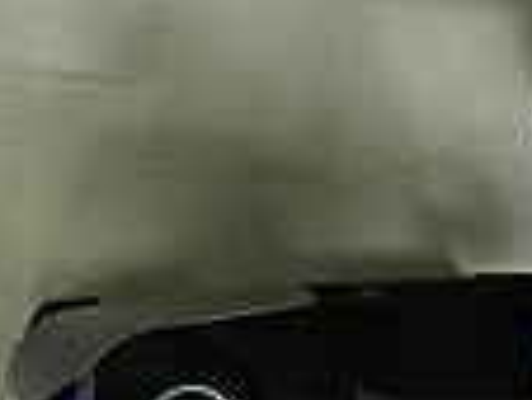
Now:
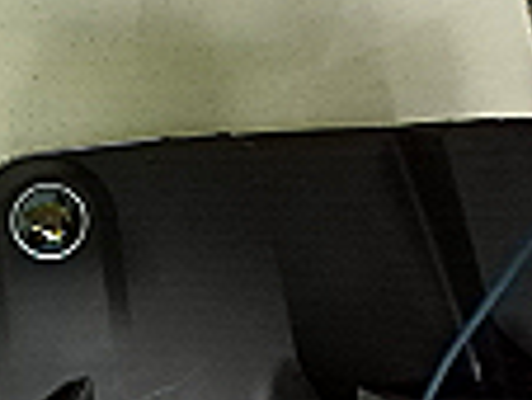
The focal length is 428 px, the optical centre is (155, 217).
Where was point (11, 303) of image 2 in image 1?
out of view
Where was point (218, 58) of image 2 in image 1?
[272, 180]
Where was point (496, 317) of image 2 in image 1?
out of view
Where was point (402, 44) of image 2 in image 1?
[446, 174]
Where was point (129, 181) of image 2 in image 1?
[285, 373]
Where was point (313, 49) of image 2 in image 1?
[363, 175]
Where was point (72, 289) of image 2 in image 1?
out of view
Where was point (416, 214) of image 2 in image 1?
out of view
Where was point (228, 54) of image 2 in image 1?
[281, 175]
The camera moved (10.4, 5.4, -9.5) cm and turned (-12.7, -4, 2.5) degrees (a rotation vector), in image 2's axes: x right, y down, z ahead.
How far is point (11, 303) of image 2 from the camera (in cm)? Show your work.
Same point in image 1: out of view, so can't triangulate
Depth ~ 29.3 cm
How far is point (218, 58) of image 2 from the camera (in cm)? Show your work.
Same point in image 1: (272, 180)
Lens distortion: small
With the camera's turn undone = (272, 180) rotated by (12.7, 4, -2.5) degrees = (307, 73)
Disparity in x = 307 - 218 = 89 px
Pixels from centre = 307 - 155 = 152 px
Depth = (focal length * move right - pixels from centre * move ahead) / disparity = (428 * 10.4 - 152 * (-9.5)) / 89 = (4451.2 - (-1444)) / 89 = 5895.2 / 89 = 66.2 cm
